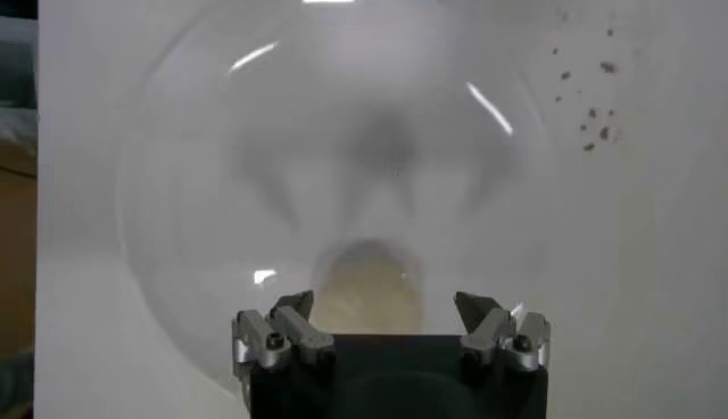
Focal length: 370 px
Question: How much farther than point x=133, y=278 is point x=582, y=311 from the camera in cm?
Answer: The front-to-back separation from point x=133, y=278 back to point x=582, y=311 is 5.8 cm.

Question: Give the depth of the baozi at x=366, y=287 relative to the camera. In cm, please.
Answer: Measured from the camera, the baozi at x=366, y=287 is 29.6 cm away.

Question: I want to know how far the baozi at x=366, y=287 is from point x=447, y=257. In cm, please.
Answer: Measured point to point, the baozi at x=366, y=287 and point x=447, y=257 are 7.1 cm apart.

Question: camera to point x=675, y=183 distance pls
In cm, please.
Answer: From where the picture was taken, point x=675, y=183 is about 33.3 cm away.

